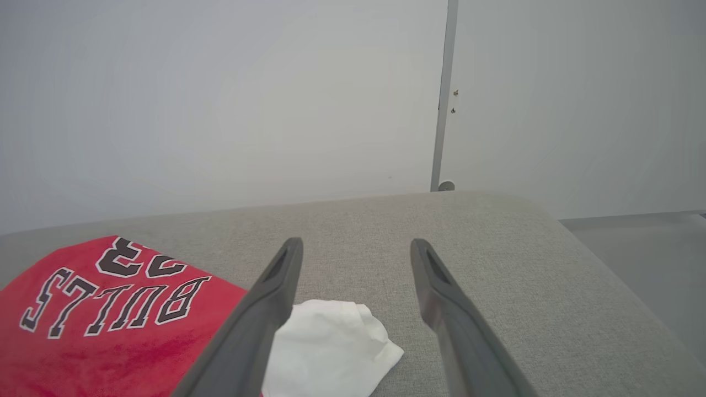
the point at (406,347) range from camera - 0.250 m
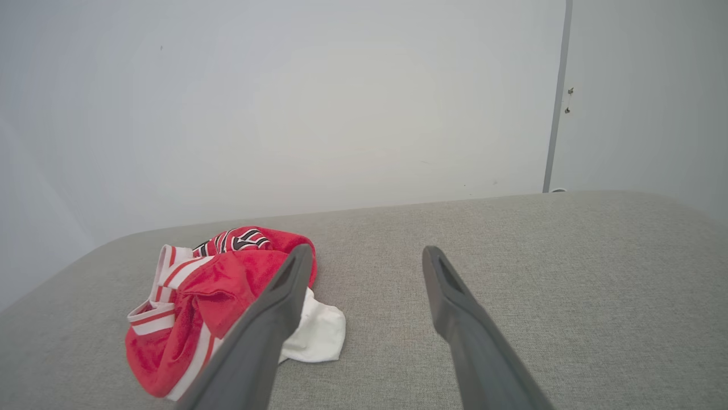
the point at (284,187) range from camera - 0.669 m
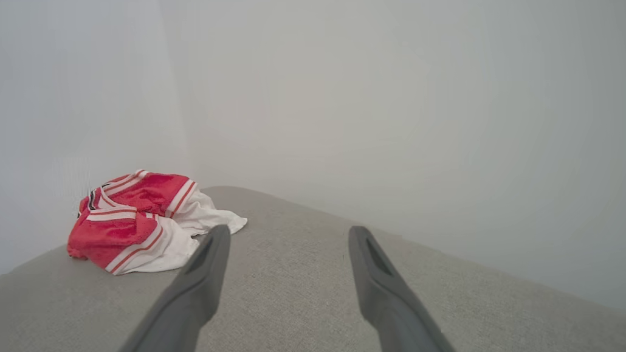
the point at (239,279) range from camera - 0.347 m
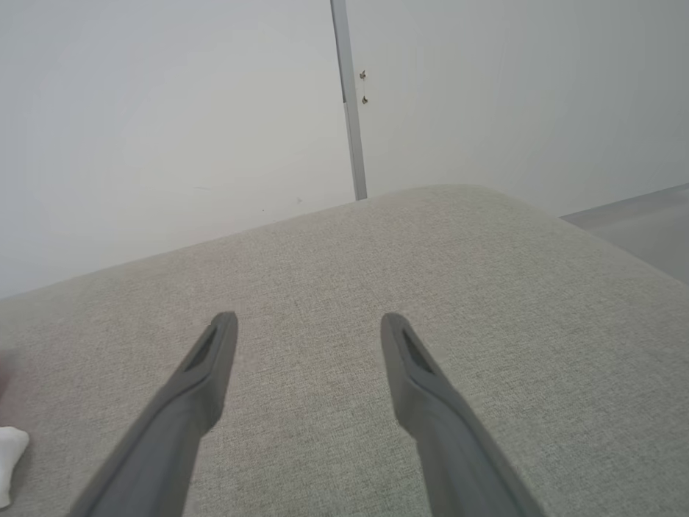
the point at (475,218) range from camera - 0.392 m
